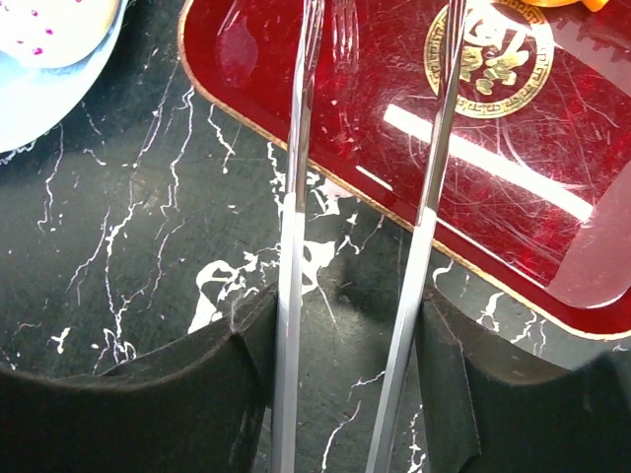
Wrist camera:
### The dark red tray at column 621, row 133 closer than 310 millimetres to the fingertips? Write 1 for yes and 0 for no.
1

